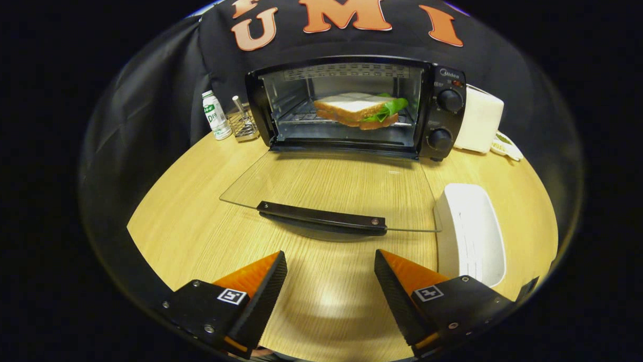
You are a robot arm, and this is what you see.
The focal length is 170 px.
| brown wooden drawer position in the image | no brown wooden drawer in this image |
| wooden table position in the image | (196, 220) |
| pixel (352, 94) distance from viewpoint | 260 mm |
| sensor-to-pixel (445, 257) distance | 131 mm |
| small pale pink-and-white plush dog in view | no |
